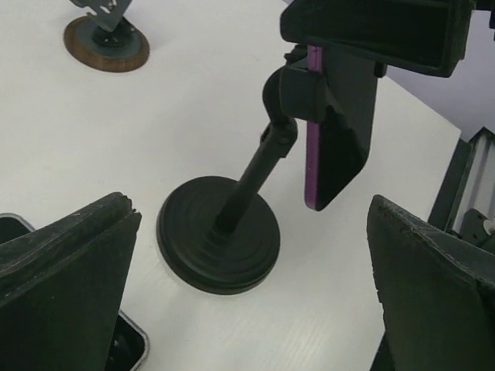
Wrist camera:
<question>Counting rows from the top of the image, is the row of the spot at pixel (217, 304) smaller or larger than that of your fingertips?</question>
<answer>The row number is larger for the spot at pixel (217, 304).</answer>
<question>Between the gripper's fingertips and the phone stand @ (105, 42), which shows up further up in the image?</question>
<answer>In the image, the phone stand @ (105, 42) appears further up.</answer>
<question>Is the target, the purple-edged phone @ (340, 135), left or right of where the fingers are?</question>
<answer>From what I can see, right.</answer>
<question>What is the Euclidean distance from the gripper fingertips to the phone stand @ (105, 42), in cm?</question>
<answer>I'd put it at 39.7cm.</answer>
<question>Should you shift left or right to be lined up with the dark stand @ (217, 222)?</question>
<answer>The dark stand @ (217, 222)? left.</answer>
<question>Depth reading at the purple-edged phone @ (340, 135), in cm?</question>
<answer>The purple-edged phone @ (340, 135) sits about 24.1cm away.</answer>
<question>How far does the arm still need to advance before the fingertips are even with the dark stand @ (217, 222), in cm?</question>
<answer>Estimated 11.0cm.</answer>
